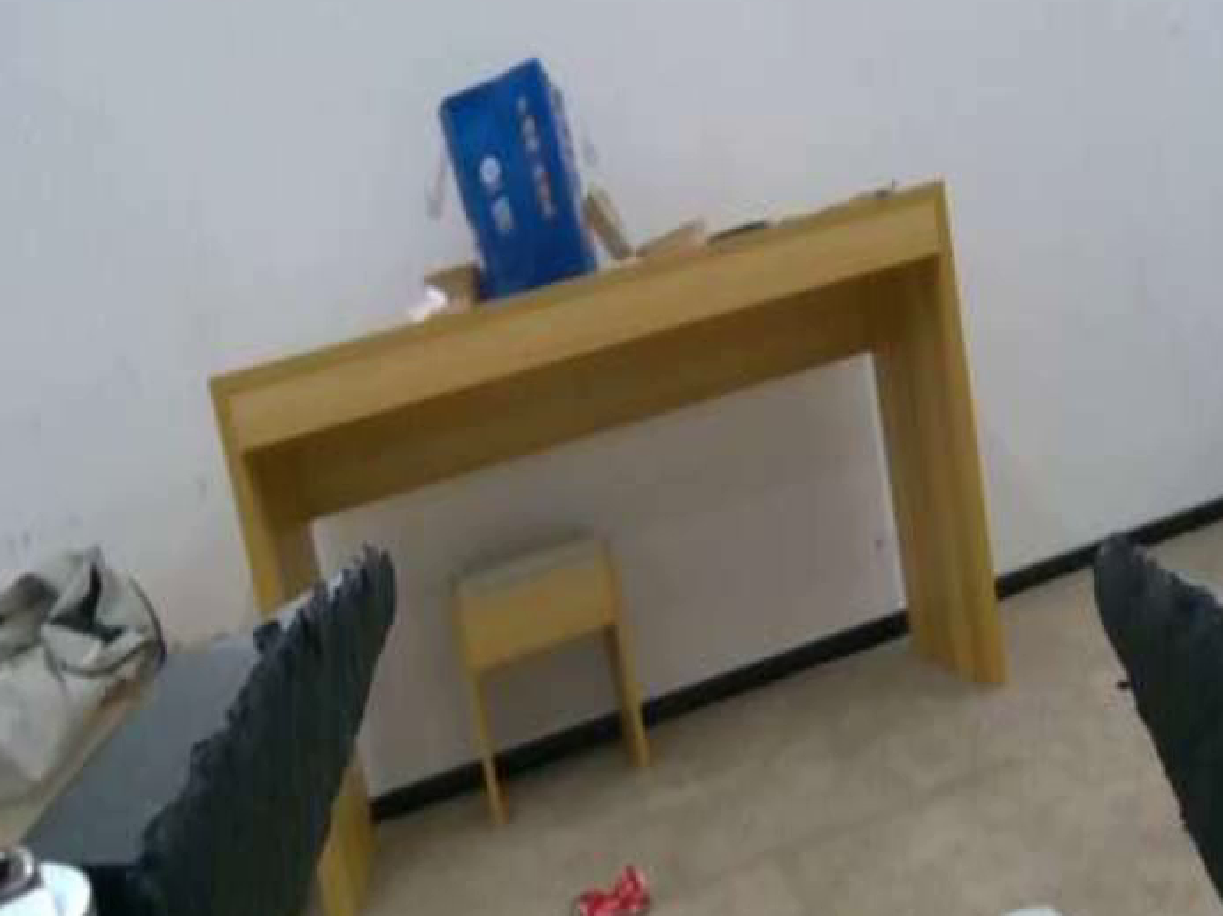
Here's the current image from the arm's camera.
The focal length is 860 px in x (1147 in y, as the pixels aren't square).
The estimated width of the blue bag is 0.22 m.
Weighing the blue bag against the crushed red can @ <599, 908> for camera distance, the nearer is the crushed red can.
